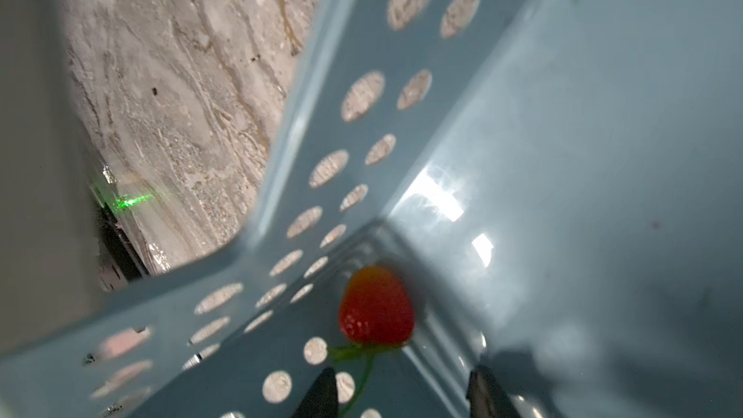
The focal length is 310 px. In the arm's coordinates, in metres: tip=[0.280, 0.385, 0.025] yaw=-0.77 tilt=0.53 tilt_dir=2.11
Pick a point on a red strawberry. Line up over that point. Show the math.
Red strawberry: at (377, 308)
Where the gripper would land: (435, 350)
Gap right in the picture ≈ -0.013 m
Gap up in the picture ≈ 0.021 m
Picture right, in the arm's axes = (cos(yaw), sin(yaw)) = (cos(-0.77), sin(-0.77)) = (0.718, -0.696)
Picture up, in the arm's axes = (-sin(yaw), cos(yaw)) = (0.696, 0.718)
Move = gap right × picture right + gap up × picture up = -0.013 × (0.718, -0.696) + 0.021 × (0.696, 0.718) = (0.005, 0.024) m
New position = tip + move = (0.280, 0.385) + (0.005, 0.024) = (0.285, 0.409) m
Length of the move = √(0.005² + 0.024²) = 0.025 m
Lined up before the move (within 0.02 m)? 0.025 ≥ 0.02, so no
